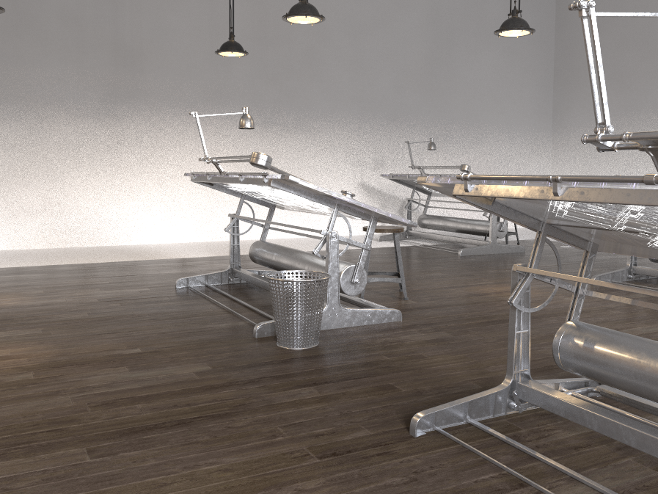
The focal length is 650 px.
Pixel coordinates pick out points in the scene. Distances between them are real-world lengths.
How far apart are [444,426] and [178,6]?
725 cm

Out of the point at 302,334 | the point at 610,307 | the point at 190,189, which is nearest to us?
the point at 302,334

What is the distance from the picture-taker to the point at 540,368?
3145 millimetres

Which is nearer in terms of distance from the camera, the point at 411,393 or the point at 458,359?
the point at 411,393

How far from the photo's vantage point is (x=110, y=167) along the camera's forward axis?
7998mm

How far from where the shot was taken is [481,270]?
20.6 feet

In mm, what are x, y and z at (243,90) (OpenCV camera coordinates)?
(-1151, -2112, 8689)

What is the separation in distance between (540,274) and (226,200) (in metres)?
6.82

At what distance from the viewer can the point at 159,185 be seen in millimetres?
8301

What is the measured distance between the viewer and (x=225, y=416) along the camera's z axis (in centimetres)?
249

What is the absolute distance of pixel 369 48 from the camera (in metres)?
9.51

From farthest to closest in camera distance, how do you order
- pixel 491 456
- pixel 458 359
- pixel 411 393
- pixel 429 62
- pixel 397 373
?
pixel 429 62 > pixel 458 359 > pixel 397 373 > pixel 411 393 > pixel 491 456

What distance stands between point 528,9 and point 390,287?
7.63m

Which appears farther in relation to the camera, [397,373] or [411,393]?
[397,373]

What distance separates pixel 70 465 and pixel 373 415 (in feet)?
3.55

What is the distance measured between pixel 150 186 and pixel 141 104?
104 cm

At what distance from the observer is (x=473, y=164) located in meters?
10.6

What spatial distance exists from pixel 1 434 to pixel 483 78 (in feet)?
31.7

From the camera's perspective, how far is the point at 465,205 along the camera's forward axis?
10.7 meters

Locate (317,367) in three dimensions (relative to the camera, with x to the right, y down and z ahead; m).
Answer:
(-0.05, 0.57, 3.11)

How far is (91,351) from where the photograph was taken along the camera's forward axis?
3.36 m

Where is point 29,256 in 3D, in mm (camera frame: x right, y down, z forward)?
(-3233, 101, 7025)
